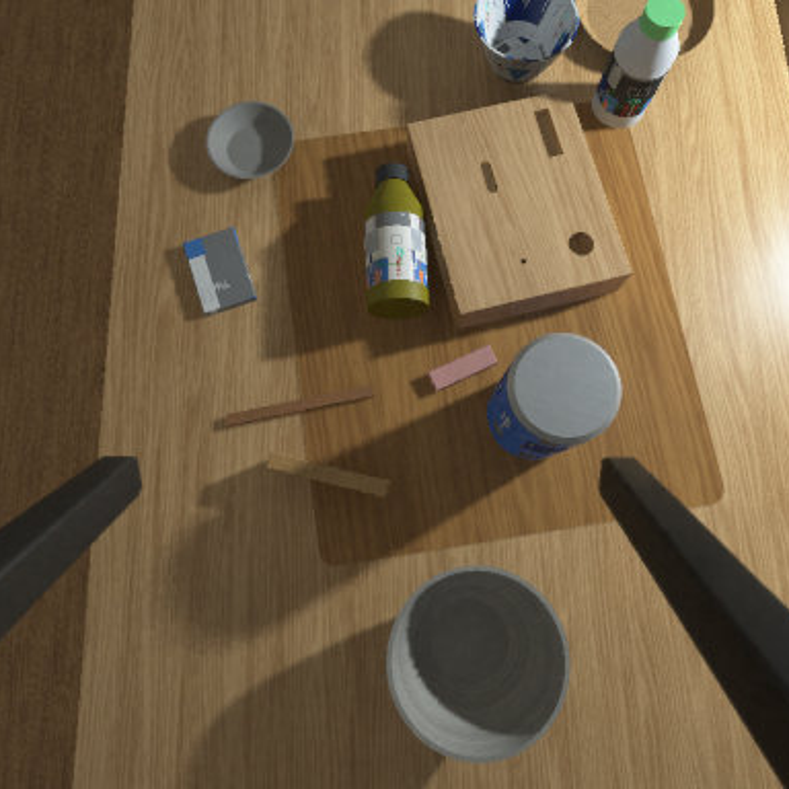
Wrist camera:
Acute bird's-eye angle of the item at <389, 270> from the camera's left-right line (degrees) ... 88°
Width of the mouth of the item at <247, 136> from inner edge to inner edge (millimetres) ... 73 mm
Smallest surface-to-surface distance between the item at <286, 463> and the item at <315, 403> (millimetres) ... 31 mm
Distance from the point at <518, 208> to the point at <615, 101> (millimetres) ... 141 mm
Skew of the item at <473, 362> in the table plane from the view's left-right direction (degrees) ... 25°
